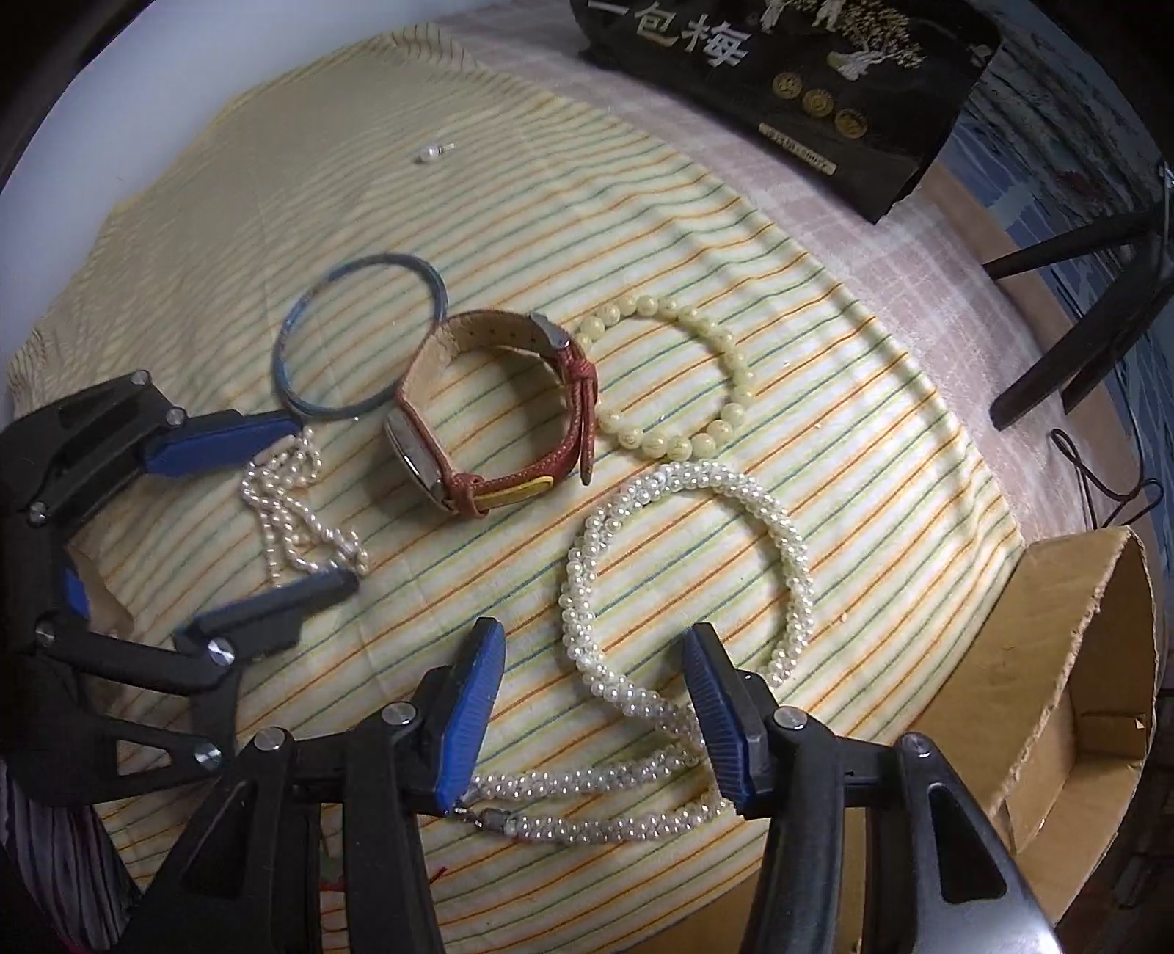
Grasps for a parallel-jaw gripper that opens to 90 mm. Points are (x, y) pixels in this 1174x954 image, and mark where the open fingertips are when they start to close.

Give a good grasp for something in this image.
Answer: [[371, 472], [619, 368]]

